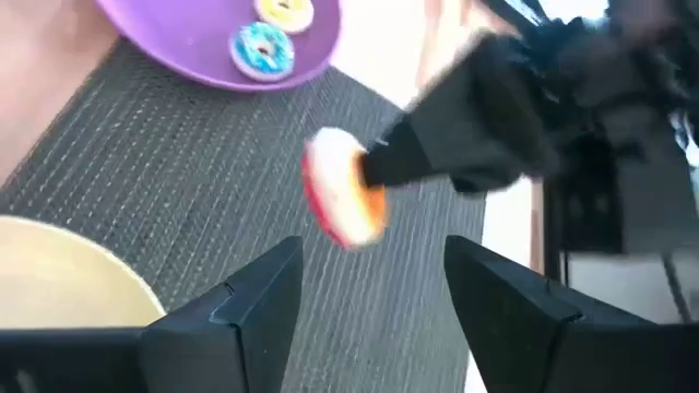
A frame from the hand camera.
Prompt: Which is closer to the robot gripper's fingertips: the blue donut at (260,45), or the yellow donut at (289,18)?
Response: The blue donut.

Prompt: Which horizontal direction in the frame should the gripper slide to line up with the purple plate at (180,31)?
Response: Left.

